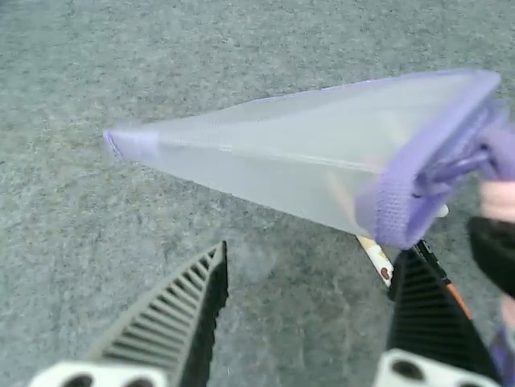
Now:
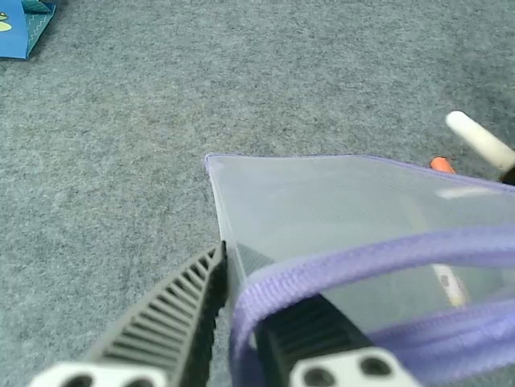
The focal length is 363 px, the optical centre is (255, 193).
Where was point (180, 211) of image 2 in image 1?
[113, 237]
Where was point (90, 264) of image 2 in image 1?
[15, 306]
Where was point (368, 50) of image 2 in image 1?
[293, 55]
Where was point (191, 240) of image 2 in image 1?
[126, 266]
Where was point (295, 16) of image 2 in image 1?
[219, 26]
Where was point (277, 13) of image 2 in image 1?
[201, 24]
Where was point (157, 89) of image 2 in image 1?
[79, 110]
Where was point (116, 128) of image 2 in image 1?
[36, 156]
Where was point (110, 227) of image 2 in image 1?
[35, 263]
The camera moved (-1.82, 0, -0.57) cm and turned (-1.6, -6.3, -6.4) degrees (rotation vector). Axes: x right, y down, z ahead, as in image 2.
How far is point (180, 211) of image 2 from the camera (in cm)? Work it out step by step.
Same point in image 1: (113, 237)
Lens distortion: small
Corrected for the turn = (113, 237) rotated by (1.6, 6.3, 6.4) degrees = (154, 212)
Disparity in x = 154 − 180 = -26 px
Pixels from centre = 154 − 255 = -101 px
Depth = (focal length × move right − pixels from centre × move ahead) ÷ disparity = (363 × (-1.82) − (-101) × (-0.57)) ÷ (-26) = (-660.66 − 57.57) ÷ (-26) = -718.23 ÷ (-26) = 27.6 cm
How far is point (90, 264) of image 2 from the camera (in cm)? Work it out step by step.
Same point in image 1: (15, 306)
Lens distortion: small
Corrected for the turn = (15, 306) rotated by (1.6, 6.3, 6.4) degrees = (61, 265)
Disparity in x = 61 − 90 = -29 px
Pixels from centre = 61 − 255 = -194 px
Depth = (focal length × move right − pixels from centre × move ahead) ÷ disparity = (363 × (-1.82) − (-194) × (-0.57)) ÷ (-29) = (-660.66 − 110.58) ÷ (-29) = -771.24 ÷ (-29) = 26.6 cm
